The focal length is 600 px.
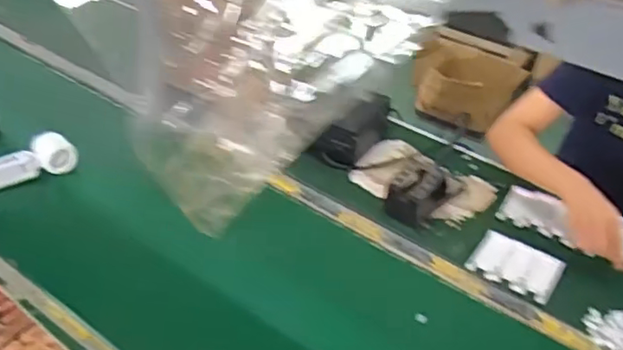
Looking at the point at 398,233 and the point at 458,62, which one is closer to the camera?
the point at 398,233

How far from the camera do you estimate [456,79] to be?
2529 mm

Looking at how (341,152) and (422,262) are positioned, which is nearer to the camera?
(422,262)

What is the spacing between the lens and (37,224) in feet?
3.456

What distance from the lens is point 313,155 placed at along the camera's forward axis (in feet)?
3.541

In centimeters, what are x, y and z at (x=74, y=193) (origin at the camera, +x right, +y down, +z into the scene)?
(-42.3, 3.3, 106.9)

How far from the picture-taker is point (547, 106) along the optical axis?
102.4 centimetres

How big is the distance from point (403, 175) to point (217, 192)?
0.718 m

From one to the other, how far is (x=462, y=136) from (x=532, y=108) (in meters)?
1.598

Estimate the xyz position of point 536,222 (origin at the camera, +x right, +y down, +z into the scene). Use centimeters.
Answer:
(37.7, 8.0, 100.6)

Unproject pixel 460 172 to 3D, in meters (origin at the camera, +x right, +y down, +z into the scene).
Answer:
(0.277, -0.005, 1.117)

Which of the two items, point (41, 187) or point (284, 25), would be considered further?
point (41, 187)

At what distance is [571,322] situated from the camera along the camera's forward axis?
0.840m

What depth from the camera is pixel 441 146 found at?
1.100 metres

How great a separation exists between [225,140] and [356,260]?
611mm

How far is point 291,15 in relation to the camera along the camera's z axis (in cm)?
27.1

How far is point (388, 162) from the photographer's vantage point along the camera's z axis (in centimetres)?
114.2

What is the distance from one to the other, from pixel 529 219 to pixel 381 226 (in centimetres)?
25.4

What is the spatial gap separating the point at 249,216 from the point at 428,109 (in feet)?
5.948

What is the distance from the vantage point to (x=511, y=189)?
1.082m

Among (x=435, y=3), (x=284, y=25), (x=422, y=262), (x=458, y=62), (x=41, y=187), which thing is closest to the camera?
(x=435, y=3)

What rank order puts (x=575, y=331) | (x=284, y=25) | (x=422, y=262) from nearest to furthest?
1. (x=284, y=25)
2. (x=575, y=331)
3. (x=422, y=262)

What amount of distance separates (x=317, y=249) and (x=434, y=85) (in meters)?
1.738
